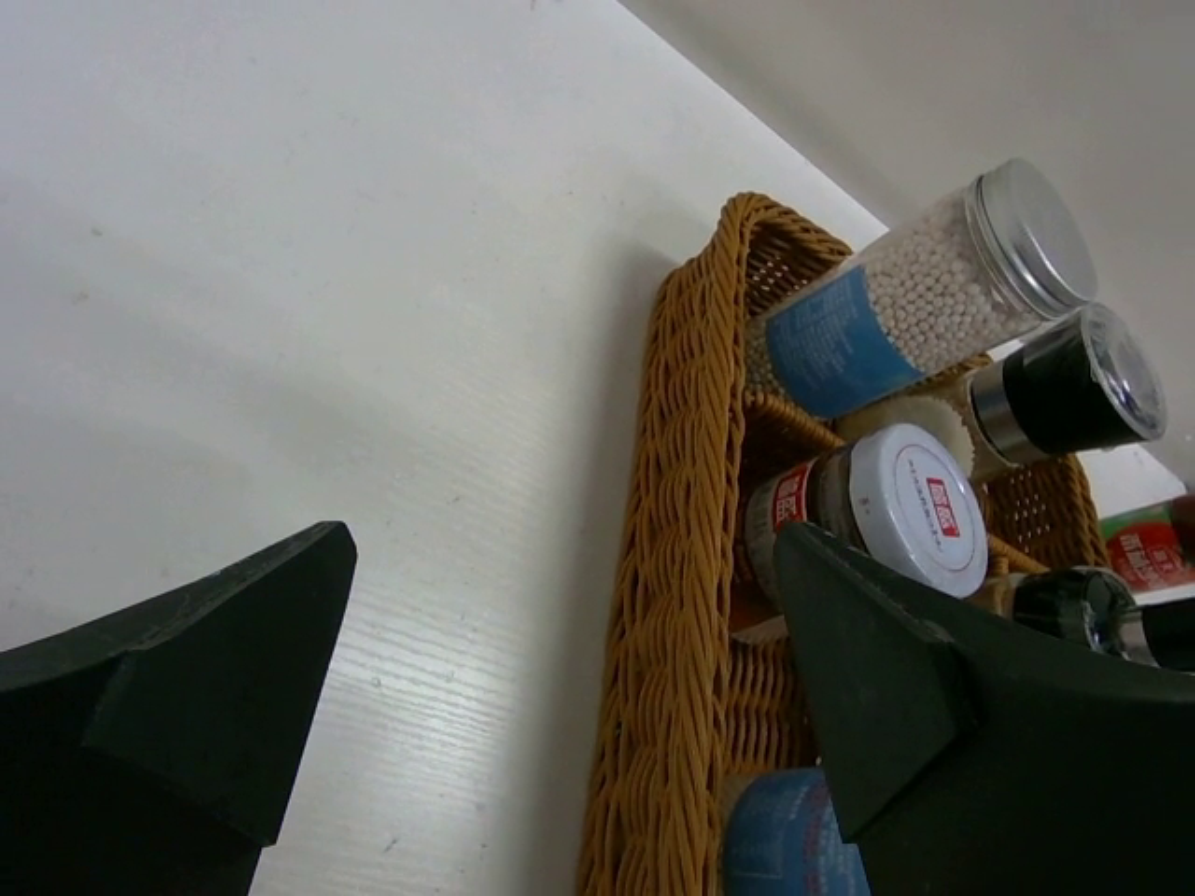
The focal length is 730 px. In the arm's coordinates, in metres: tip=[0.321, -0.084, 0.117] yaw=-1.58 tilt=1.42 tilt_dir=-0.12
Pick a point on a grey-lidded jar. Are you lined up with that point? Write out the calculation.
Grey-lidded jar: pixel (990, 266)
Where the gripper would land if it went straight down: (376, 647)
Gap right in the picture ≈ 0.142 m
Gap up in the picture ≈ 0.117 m
Picture right, in the arm's axes = (cos(yaw), sin(yaw)) = (cos(-1.58), sin(-1.58)) = (-0.009, -1.000)
Picture up, in the arm's axes = (-sin(yaw), cos(yaw)) = (1.000, -0.009)
Move = gap right * picture right + gap up * picture up = 0.142 * (-0.009, -1.000) + 0.117 * (1.000, -0.009) = (0.116, -0.143) m
New position = tip + move = (0.321, -0.084) + (0.116, -0.143) = (0.437, -0.227) m
Length of the move = sqrt(0.116^2 + (-0.143)^2) = 0.184 m
Lined up (within 0.02 m)? 0.184 >= 0.02, so no
